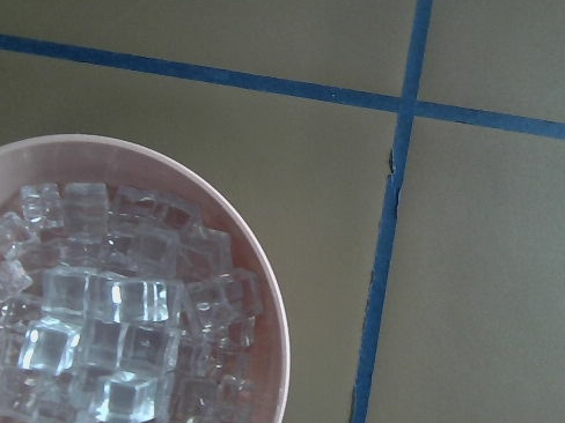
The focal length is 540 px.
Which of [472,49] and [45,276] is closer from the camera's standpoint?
[45,276]

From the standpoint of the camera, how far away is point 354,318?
331mm

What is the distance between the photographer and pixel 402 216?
33.4 cm

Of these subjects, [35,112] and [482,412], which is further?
[35,112]

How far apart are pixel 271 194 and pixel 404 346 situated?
12.6 cm

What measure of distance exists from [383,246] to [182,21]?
0.646ft

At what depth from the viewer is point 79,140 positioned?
25.4 cm

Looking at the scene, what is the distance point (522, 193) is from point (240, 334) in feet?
0.635

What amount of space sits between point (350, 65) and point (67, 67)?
0.608 feet

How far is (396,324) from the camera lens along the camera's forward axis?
1.079 ft

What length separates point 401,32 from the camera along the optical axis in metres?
0.343

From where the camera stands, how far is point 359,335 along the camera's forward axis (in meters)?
0.330

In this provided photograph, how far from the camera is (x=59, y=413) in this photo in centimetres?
29.3

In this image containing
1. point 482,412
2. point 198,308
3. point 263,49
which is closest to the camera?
point 198,308

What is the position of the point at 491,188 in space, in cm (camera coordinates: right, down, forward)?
(13.1, -1.4, 33.0)

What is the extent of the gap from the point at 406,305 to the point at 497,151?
11.2 cm

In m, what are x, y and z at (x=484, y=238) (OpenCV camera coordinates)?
(0.126, 0.017, 0.328)

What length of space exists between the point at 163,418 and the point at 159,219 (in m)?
0.107

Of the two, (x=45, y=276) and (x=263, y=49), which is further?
(x=263, y=49)

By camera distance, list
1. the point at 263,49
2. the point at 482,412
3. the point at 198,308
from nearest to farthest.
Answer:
the point at 198,308, the point at 482,412, the point at 263,49

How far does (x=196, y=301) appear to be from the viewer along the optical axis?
0.286 metres

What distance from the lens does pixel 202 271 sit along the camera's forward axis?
0.290 m

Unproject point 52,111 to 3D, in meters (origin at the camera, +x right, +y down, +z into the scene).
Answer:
(-0.150, -0.066, 0.358)
